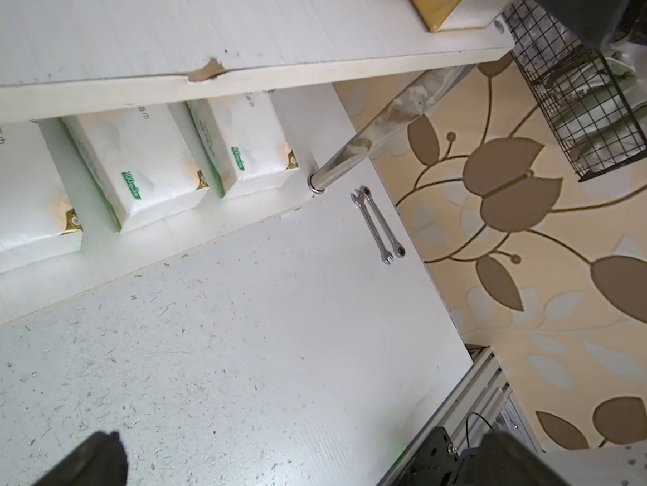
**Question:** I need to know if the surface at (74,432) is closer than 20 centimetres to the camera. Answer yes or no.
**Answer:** No

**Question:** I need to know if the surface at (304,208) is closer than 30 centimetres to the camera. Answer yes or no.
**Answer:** No

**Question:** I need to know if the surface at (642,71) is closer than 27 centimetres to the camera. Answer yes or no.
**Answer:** No

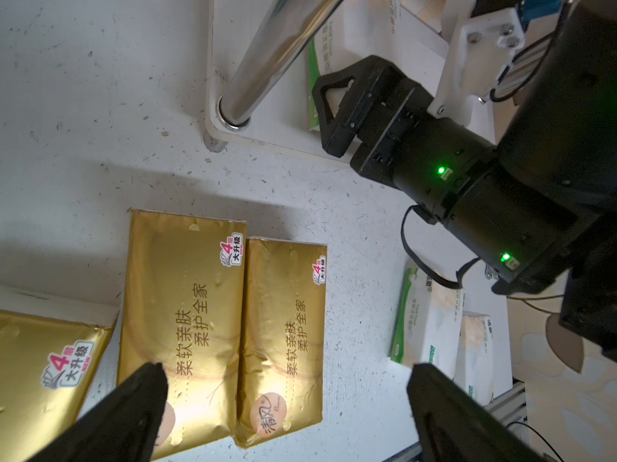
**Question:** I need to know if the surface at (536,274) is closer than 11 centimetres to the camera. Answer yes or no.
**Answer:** No

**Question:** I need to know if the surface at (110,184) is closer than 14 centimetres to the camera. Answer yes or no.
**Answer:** No

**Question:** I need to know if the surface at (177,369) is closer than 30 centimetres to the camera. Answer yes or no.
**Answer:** Yes

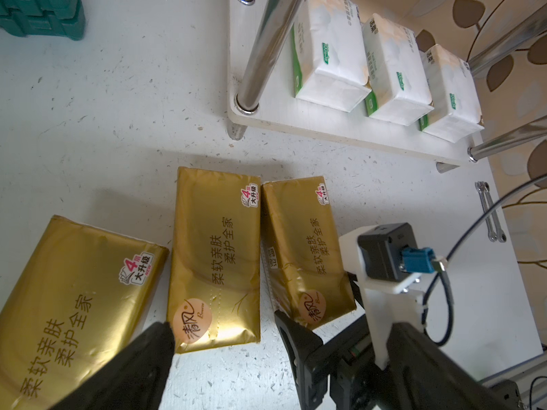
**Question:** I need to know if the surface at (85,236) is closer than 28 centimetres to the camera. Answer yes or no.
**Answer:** Yes

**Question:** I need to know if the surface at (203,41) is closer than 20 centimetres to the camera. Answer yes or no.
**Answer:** No

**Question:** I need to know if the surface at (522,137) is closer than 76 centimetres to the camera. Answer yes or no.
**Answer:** Yes

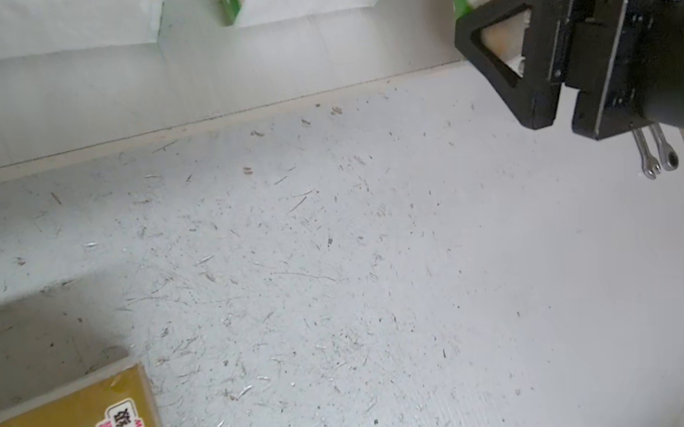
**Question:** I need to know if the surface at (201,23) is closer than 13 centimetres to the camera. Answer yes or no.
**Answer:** No

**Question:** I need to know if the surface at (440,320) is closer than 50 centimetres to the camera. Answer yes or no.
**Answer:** Yes

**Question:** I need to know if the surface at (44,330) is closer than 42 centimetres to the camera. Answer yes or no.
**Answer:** Yes

